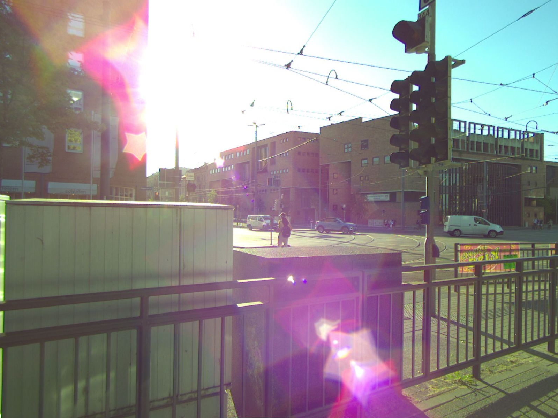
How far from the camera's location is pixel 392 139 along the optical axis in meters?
5.44

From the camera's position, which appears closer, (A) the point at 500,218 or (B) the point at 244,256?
(B) the point at 244,256

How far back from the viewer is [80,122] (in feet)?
40.8

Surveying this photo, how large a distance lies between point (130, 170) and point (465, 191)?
62037mm

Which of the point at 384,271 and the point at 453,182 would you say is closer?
the point at 384,271

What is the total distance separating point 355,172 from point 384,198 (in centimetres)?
1001

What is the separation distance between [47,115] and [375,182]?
2388 inches

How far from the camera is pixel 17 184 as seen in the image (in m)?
22.3

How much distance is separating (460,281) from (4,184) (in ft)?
87.1

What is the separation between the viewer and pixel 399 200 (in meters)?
57.0

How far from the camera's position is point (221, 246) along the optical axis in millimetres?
16144

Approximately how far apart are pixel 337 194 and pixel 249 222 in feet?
114

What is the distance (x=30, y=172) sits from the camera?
901 inches

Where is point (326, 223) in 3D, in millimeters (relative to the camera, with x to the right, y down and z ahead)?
(4797, 1452, 35031)

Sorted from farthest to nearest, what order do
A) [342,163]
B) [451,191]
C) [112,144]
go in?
[342,163] → [451,191] → [112,144]

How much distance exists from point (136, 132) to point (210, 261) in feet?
64.2

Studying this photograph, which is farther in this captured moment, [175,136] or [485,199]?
[485,199]

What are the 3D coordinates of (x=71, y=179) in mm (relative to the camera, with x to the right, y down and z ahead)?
(-15215, -2096, 24325)

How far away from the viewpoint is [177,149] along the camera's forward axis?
3225 cm

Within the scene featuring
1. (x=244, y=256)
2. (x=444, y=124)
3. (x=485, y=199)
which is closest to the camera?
(x=444, y=124)

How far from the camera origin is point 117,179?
2604 centimetres

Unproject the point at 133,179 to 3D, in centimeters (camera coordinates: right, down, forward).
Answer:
(-1158, -223, 2660)

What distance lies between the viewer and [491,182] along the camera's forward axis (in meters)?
68.8
